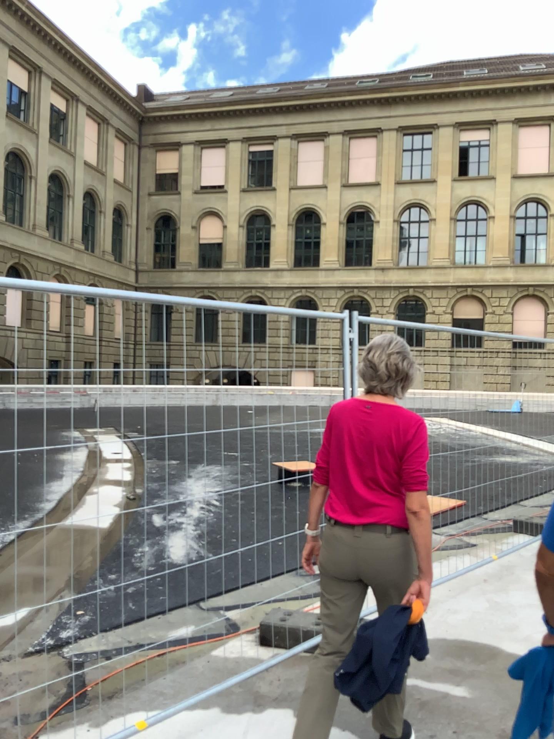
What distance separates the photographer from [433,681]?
324 cm

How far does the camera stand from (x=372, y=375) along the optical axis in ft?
7.81

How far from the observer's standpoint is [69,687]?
10.2ft

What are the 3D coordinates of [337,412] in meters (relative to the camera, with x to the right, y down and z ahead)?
(0.24, 0.18, 2.44)

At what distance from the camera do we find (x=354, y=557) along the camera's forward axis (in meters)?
2.33

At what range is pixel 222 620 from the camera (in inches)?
155

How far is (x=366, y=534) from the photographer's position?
91.4 inches

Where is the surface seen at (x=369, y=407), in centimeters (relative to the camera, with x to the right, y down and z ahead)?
(36, 16, 239)

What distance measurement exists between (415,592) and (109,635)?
2286 mm

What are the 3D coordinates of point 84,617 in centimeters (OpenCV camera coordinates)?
(-122, 157, 382)

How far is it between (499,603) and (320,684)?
7.76ft

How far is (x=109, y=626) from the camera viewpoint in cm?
386

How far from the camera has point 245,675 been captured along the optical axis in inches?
127

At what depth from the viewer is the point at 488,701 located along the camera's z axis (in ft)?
9.84
